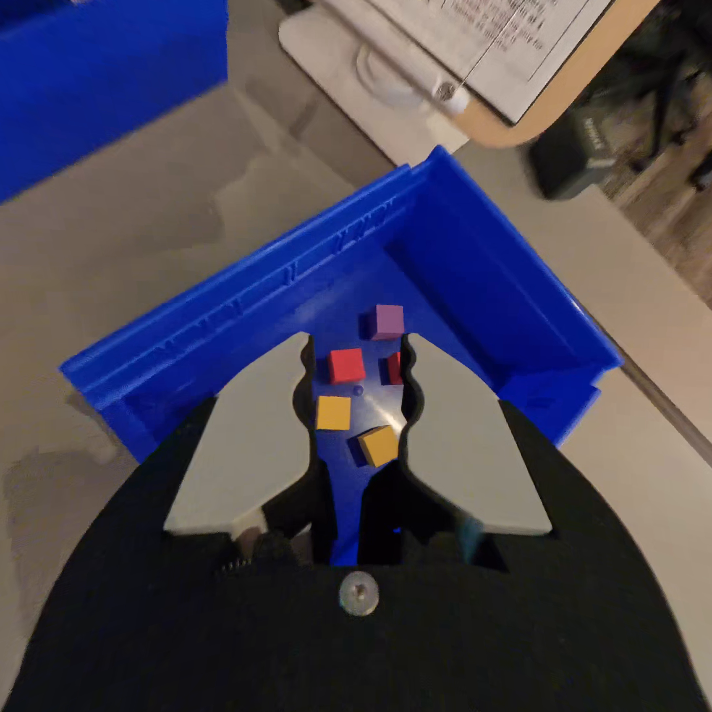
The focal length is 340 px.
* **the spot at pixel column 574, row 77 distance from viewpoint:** 237 mm.
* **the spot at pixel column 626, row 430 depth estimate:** 356 mm.
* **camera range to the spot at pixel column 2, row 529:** 222 mm.
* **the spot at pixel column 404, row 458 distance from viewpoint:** 76 mm.
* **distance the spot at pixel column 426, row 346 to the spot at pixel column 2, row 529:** 300 mm.
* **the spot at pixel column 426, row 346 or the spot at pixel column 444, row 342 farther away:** The spot at pixel column 444, row 342.
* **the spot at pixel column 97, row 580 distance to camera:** 54 mm.
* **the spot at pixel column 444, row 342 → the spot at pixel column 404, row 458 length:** 269 mm.
